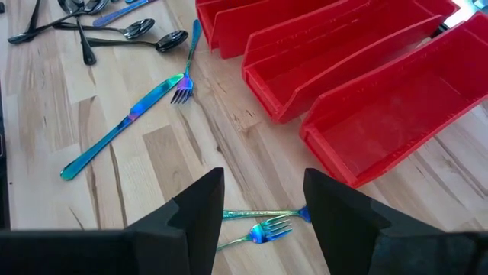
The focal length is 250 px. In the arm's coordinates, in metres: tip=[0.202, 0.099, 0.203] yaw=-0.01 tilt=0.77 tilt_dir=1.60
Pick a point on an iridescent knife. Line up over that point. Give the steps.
Iridescent knife: at (73, 168)
Where the gripper would land: (257, 221)
Error right in the image ≈ -0.252 m
Error up in the image ≈ 0.067 m
Image right, in the arm's axes = (cos(yaw), sin(yaw)) = (cos(-0.01), sin(-0.01)) = (1.000, -0.010)
Image up, in the arm's axes = (-sin(yaw), cos(yaw)) = (0.010, 1.000)
Move = error right × image right + error up × image up = -0.252 × (1.000, -0.010) + 0.067 × (0.010, 1.000) = (-0.251, 0.070) m
New position = tip + move = (0.202, 0.099) + (-0.251, 0.070) = (-0.049, 0.169) m
Distance to move = √((-0.251)² + 0.070²) = 0.261 m
Lined up already (within 0.02 m)? 0.261 ≥ 0.02, so no
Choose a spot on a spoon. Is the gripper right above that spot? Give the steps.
Spoon: at (139, 27)
Where the gripper would land: (257, 221)
Error right in the image ≈ -0.204 m
Error up in the image ≈ 0.328 m
Image right, in the arm's axes = (cos(yaw), sin(yaw)) = (cos(-0.01), sin(-0.01)) = (1.000, -0.010)
Image up, in the arm's axes = (-sin(yaw), cos(yaw)) = (0.010, 1.000)
Move = error right × image right + error up × image up = -0.204 × (1.000, -0.010) + 0.328 × (0.010, 1.000) = (-0.201, 0.330) m
New position = tip + move = (0.202, 0.099) + (-0.201, 0.330) = (0.001, 0.429) m
Distance to move = √((-0.201)² + 0.330²) = 0.386 m
Lined up (within 0.02 m)? 0.386 ≥ 0.02, so no
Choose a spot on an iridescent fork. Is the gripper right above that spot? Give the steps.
Iridescent fork: at (184, 92)
Where the gripper would land: (257, 221)
Error right in the image ≈ -0.112 m
Error up in the image ≈ 0.193 m
Image right, in the arm's axes = (cos(yaw), sin(yaw)) = (cos(-0.01), sin(-0.01)) = (1.000, -0.010)
Image up, in the arm's axes = (-sin(yaw), cos(yaw)) = (0.010, 1.000)
Move = error right × image right + error up × image up = -0.112 × (1.000, -0.010) + 0.193 × (0.010, 1.000) = (-0.110, 0.194) m
New position = tip + move = (0.202, 0.099) + (-0.110, 0.194) = (0.092, 0.293) m
Distance to move = √((-0.110)² + 0.194²) = 0.223 m
Lined up (within 0.02 m)? 0.223 ≥ 0.02, so no
